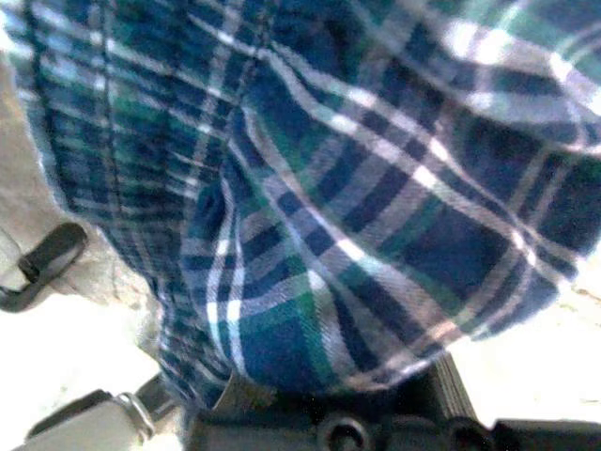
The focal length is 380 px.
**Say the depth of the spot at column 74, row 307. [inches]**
27.8 inches

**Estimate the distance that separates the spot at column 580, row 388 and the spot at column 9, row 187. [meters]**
1.208 meters

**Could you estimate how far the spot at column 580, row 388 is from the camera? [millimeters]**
783 millimeters

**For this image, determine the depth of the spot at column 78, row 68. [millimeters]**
72 millimeters

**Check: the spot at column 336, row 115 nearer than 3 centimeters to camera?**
no

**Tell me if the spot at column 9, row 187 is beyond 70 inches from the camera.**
no

